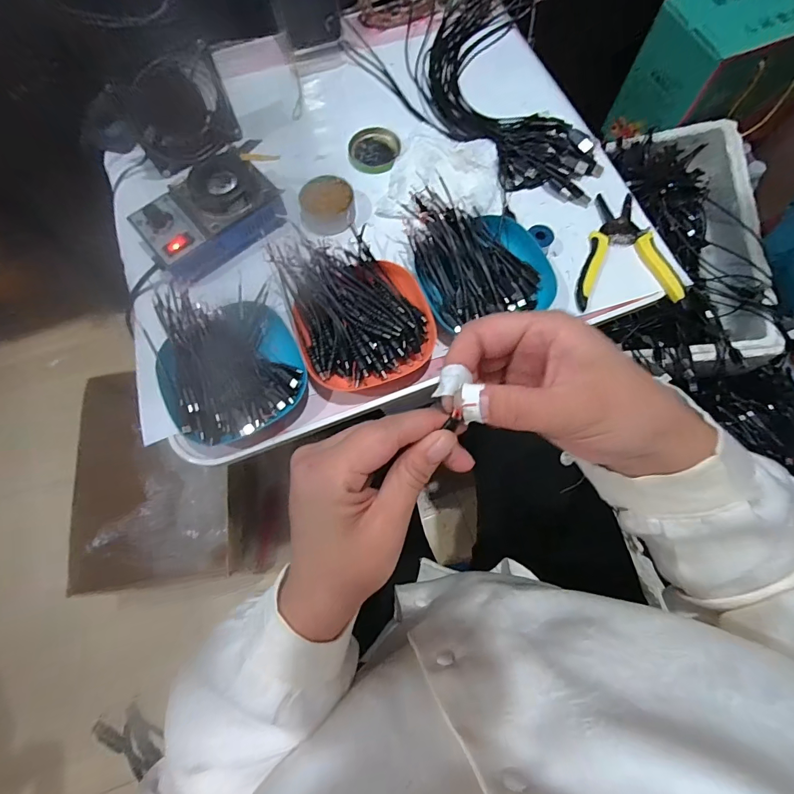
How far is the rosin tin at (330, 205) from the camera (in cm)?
48.8
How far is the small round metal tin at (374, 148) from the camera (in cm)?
53.6
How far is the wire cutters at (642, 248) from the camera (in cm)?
47.8
